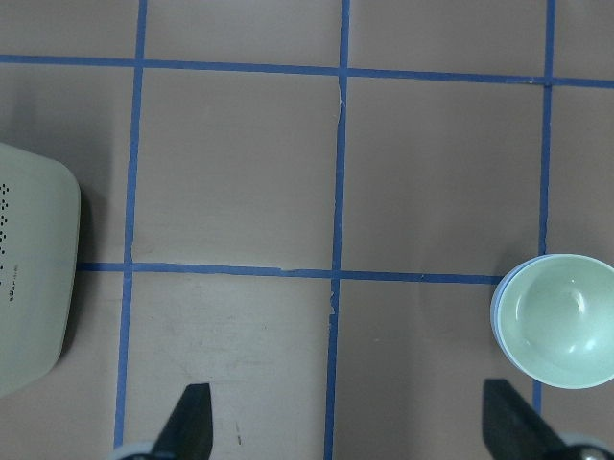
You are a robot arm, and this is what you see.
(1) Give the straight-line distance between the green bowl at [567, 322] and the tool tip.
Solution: 449 mm
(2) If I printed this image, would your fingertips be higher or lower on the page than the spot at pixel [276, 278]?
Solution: lower
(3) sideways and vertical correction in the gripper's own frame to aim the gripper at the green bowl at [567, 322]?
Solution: right by 279 mm and down by 85 mm
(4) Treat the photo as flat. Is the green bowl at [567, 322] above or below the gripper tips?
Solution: above
